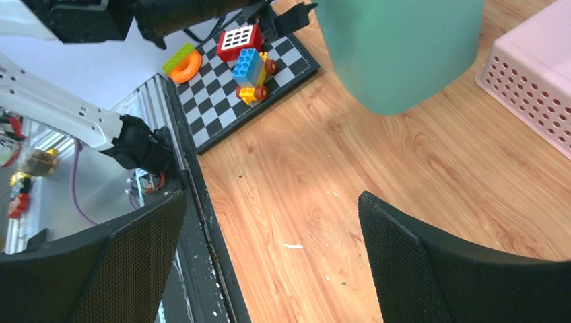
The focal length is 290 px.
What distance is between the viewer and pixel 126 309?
0.307 ft

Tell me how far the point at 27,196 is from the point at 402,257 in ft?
3.517

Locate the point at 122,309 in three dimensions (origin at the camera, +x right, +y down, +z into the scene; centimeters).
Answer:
(-5.1, 4.8, 9.1)

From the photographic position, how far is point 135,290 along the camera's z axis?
99 millimetres

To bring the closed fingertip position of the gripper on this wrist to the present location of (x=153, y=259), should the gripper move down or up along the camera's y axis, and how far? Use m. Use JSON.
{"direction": "down", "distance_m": 0.020}

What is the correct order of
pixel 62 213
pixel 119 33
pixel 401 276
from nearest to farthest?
pixel 401 276, pixel 119 33, pixel 62 213

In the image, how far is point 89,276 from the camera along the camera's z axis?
0.076 metres

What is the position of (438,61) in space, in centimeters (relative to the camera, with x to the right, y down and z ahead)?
(22.3, -14.0, 41.1)

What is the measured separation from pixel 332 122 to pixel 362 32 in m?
0.194

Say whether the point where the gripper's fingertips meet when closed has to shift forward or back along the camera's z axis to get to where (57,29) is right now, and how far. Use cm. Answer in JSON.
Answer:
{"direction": "forward", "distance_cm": 11.8}

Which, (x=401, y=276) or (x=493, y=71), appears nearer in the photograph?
(x=401, y=276)

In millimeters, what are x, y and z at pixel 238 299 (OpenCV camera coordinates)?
(-71, 225, 463)

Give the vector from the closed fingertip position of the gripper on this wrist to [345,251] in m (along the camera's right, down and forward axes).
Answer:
(0.097, 0.115, 0.274)

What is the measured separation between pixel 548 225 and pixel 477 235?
0.074 m

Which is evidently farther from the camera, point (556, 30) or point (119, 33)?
point (556, 30)

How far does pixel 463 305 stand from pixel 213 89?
2.155ft

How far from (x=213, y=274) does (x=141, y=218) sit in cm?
43.5

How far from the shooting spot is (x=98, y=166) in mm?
753

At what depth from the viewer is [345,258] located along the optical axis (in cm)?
42.0

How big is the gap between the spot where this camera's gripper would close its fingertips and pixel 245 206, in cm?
38.5

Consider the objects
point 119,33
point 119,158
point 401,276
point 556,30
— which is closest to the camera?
point 401,276

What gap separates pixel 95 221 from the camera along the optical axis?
67.1cm

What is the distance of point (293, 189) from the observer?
0.498m

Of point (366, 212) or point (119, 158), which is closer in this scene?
point (366, 212)

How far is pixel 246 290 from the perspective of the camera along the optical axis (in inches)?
18.13

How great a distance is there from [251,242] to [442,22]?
1.395 ft

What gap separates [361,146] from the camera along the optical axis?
477 mm
